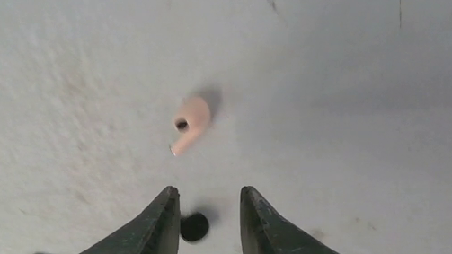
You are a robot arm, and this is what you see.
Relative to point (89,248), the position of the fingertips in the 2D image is higher.
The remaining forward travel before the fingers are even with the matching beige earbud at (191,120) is 33 millimeters.
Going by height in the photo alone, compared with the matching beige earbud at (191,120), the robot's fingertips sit lower.
